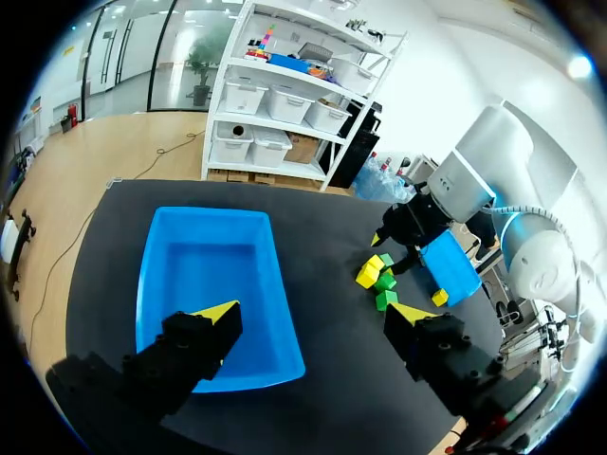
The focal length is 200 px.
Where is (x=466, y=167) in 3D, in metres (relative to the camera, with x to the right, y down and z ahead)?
(0.208, -0.088, 0.201)

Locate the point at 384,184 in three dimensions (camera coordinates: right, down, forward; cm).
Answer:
(68.8, -45.5, 179.0)

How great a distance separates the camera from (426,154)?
244.3cm

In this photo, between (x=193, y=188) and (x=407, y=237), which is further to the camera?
(x=193, y=188)

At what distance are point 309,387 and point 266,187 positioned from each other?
0.41 meters

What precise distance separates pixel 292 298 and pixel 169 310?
0.608 ft

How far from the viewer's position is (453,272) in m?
0.42

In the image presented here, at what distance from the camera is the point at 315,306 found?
30.0 cm

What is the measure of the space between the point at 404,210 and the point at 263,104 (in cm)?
152.4

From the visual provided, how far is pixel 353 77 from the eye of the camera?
111.7cm

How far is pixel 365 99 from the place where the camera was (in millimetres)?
1261

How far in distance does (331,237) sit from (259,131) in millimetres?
1367

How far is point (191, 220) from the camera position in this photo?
0.807ft

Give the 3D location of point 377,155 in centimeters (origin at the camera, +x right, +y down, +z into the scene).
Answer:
(83.1, -96.8, 232.2)

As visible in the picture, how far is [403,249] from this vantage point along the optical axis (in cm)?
50.8

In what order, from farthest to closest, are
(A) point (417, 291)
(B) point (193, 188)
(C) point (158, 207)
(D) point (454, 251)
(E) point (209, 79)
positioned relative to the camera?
(E) point (209, 79), (D) point (454, 251), (A) point (417, 291), (B) point (193, 188), (C) point (158, 207)

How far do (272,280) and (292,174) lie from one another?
1552 millimetres

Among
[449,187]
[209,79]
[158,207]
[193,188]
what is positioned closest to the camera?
[449,187]

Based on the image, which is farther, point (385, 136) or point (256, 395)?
point (385, 136)

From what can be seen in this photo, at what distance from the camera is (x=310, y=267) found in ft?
1.14

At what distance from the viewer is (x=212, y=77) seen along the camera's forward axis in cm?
171.0

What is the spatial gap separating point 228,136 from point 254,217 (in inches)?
50.30

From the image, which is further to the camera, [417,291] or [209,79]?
[209,79]
